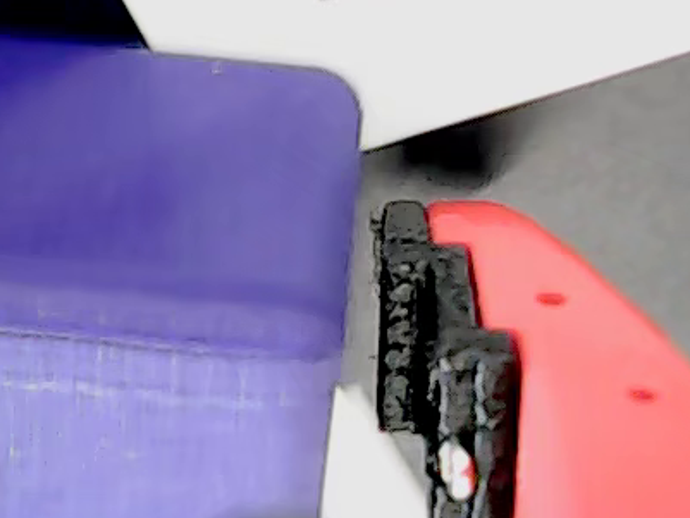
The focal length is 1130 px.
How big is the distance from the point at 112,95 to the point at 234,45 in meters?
0.016

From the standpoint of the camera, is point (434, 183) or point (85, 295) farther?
point (434, 183)

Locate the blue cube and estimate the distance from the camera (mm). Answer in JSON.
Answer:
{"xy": [119, 331], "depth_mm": 101}

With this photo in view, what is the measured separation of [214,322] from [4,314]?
19 millimetres

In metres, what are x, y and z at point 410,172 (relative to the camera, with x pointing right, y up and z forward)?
(0.008, 0.011, 0.142)

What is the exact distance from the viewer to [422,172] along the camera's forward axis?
0.142m

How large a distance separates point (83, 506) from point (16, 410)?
0.012 metres

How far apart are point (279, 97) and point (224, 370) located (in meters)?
0.033

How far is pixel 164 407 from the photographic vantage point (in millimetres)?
104

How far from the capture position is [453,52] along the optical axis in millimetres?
126

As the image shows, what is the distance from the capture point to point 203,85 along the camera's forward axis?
4.70 inches

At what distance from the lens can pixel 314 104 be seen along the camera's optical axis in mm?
121

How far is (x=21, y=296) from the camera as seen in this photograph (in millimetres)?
100

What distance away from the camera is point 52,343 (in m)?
0.102

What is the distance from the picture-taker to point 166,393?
10.4 cm

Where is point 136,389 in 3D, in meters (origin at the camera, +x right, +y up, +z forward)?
(-0.019, -0.012, 0.104)
